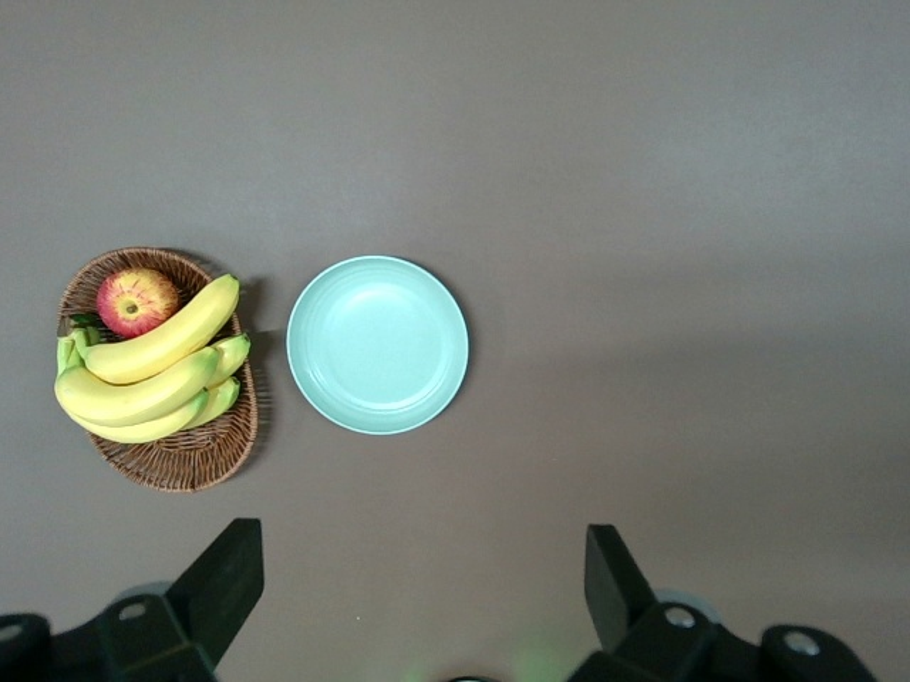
Q1. Which of the red-yellow apple or the mint-green plate at pixel (377,330) would a compact lightbox more easily hold for photographing?
A1. the red-yellow apple

Q2. Suppose a drawer is sized exactly for the red-yellow apple. Could the mint-green plate at pixel (377,330) go in it?
A2. no

Q3. Would it be wrong to say the red-yellow apple is in the left half of the picture?
A3. no

